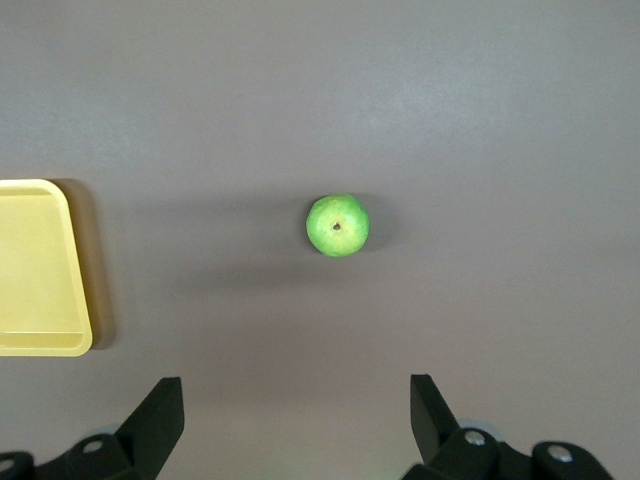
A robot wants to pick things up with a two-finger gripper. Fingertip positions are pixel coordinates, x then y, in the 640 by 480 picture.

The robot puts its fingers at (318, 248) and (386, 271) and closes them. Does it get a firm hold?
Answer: No

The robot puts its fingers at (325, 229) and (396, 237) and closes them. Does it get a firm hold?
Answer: No

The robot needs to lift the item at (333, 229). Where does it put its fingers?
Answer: [[303, 214], [373, 233]]

